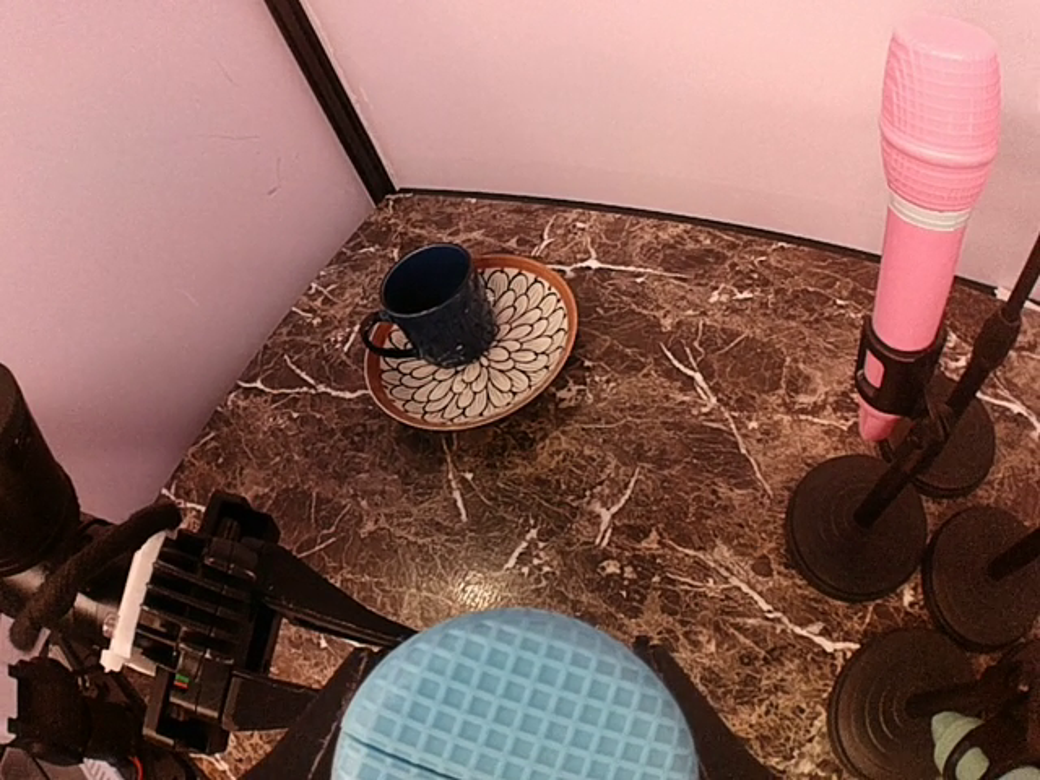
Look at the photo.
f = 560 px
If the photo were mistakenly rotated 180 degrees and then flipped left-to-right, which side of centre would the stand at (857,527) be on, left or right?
Right
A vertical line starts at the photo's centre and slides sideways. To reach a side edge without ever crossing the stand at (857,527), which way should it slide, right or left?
Left
